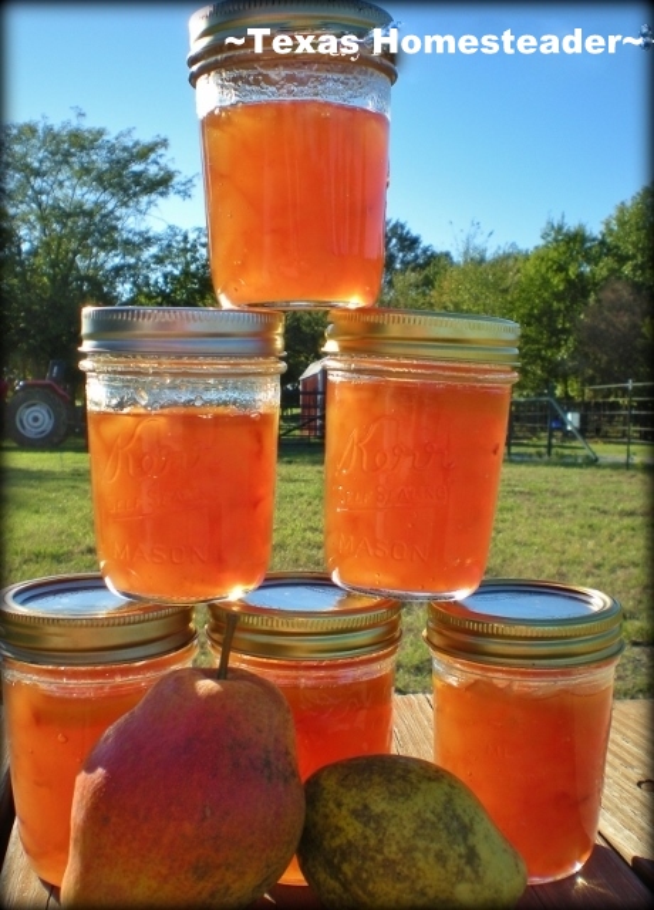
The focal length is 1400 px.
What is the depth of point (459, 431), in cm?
48.0
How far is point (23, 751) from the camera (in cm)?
48.6
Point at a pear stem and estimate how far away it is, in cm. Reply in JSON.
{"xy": [226, 644], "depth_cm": 44.8}
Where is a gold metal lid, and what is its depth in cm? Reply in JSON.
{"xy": [182, 332], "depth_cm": 46.5}
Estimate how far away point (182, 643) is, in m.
0.499
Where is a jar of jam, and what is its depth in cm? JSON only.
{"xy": [320, 664], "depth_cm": 49.1}
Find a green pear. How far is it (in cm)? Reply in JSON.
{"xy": [186, 796], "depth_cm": 41.1}
